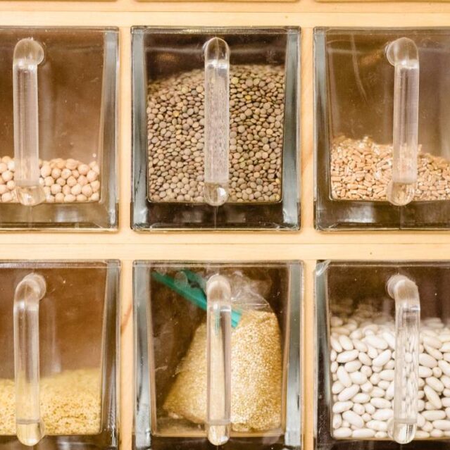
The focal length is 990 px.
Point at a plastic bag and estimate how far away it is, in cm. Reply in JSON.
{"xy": [243, 360], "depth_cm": 75.7}
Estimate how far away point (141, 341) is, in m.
0.763
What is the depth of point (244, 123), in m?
0.744
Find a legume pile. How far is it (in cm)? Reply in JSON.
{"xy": [376, 374], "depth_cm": 75.1}
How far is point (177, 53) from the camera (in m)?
0.751
